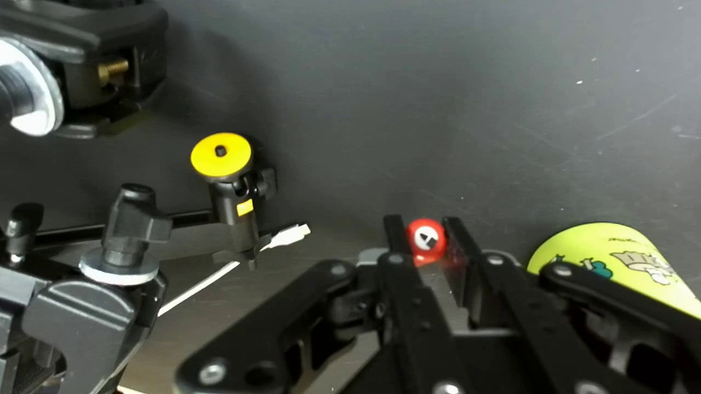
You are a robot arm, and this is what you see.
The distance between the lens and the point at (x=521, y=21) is 21.0 centimeters.
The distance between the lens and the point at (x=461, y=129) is 24.6 centimeters.
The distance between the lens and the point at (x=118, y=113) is 17.9 centimeters.
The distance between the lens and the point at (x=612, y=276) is 22.7 centimeters.
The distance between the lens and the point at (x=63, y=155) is 29.4 centimeters.
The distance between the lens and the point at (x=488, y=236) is 28.5 centimeters.
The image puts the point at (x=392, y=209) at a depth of 28.4 centimeters.
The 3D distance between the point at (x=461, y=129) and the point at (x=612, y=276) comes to 11.9 centimeters.
